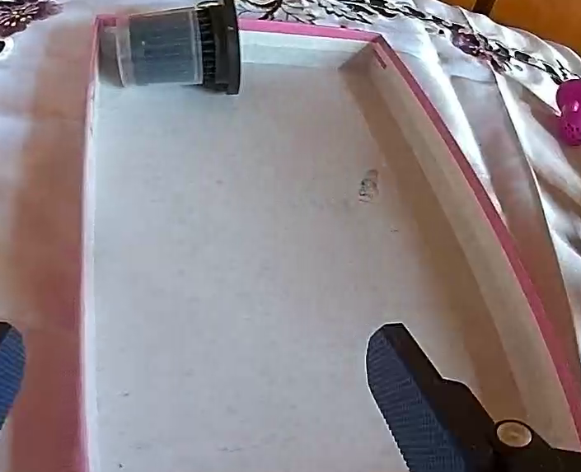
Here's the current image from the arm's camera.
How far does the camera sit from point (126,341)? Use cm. approximately 18 centimetres
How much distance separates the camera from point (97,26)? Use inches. approximately 10 inches
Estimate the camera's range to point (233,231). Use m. approximately 0.23 metres
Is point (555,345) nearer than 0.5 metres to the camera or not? yes
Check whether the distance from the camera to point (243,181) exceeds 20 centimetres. yes
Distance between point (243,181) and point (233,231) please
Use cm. approximately 3 centimetres
